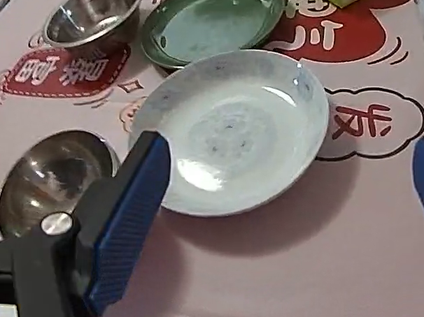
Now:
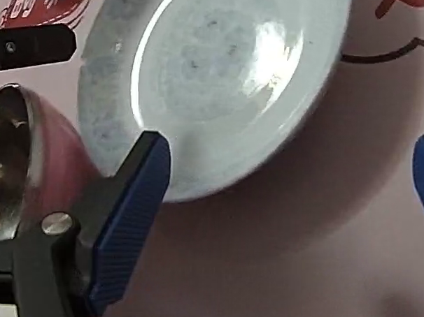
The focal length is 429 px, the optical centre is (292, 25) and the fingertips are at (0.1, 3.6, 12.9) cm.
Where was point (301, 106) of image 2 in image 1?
[288, 178]
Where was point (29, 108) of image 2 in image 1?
[90, 148]
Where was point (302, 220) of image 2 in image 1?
[282, 239]
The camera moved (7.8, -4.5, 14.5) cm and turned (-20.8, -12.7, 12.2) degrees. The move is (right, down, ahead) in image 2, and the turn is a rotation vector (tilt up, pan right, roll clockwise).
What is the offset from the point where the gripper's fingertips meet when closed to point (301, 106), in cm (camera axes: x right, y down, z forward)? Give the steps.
Match in image 1: (288, 178)
Lens distortion: too large to triangulate
Depth by eye ≈ 16.2 cm
Right of the camera = (x − centre x) × depth / focal length = (301 − 292) × 16.2 / 429 = 0.3 cm
Down from the camera = (y − centre y) × depth / focal length = (106 − 25) × 16.2 / 429 = 3.1 cm
From the fingertips = (right, down, depth) − fingertips = (0.3, 3.1, 16.2) − (0.1, 3.6, 12.9) = (0.2, -0.5, 3.3) cm
Between the fingers? no
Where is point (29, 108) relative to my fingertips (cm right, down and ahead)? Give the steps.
Match in image 1: (90, 148)
Lens distortion: too large to triangulate
Depth by eye ≈ 18.8 cm
Right of the camera ≈ -13.6 cm
Down from the camera ≈ 4.3 cm
From the fingertips = (right, down, depth) − fingertips = (-13.6, 4.3, 18.8) − (0.1, 3.6, 12.9) = (-13.7, 0.7, 5.9) cm
Between the fingers? no
